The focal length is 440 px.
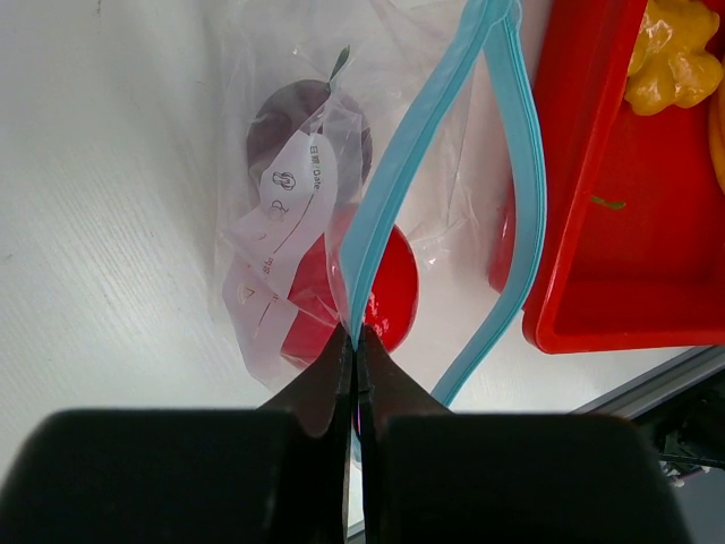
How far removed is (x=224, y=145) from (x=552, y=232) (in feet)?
0.61

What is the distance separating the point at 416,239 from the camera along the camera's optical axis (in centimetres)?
29.6

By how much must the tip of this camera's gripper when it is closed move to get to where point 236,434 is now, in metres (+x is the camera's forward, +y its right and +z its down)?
(-0.117, -0.007, -0.008)

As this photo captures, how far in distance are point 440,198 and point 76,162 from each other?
0.21m

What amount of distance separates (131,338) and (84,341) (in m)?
0.02

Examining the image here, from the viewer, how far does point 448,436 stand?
0.03 m

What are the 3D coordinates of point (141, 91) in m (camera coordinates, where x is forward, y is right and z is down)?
(0.214, -0.109, -0.091)

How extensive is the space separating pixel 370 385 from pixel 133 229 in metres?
0.20

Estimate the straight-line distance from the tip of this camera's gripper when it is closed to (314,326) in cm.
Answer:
3.4

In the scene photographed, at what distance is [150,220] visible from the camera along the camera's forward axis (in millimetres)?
235

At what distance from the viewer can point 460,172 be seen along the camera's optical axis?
28.9 cm

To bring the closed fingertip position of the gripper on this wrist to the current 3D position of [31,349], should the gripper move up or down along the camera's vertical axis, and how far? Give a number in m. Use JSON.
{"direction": "down", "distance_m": 0.020}

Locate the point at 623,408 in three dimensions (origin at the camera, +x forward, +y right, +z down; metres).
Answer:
(0.438, 0.260, 0.132)

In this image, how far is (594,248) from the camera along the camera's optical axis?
1.141 feet

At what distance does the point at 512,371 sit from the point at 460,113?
213mm

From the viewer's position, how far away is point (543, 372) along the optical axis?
38.1cm

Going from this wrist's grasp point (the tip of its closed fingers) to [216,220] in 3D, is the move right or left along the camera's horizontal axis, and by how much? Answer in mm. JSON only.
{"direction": "left", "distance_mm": 80}

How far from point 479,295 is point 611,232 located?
12.2 centimetres

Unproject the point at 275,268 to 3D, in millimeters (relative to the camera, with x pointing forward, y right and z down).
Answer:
(197, -39, -4)

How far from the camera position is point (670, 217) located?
0.36 metres

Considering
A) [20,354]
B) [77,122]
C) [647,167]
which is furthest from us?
[647,167]

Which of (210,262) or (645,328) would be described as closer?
(210,262)

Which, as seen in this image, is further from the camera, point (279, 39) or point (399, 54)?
point (399, 54)

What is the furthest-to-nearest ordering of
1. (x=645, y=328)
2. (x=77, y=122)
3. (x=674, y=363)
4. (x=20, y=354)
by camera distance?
1. (x=674, y=363)
2. (x=645, y=328)
3. (x=20, y=354)
4. (x=77, y=122)

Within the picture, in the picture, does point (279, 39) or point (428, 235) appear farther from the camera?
point (428, 235)

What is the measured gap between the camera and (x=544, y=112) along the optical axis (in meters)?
0.27

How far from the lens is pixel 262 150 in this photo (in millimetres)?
238
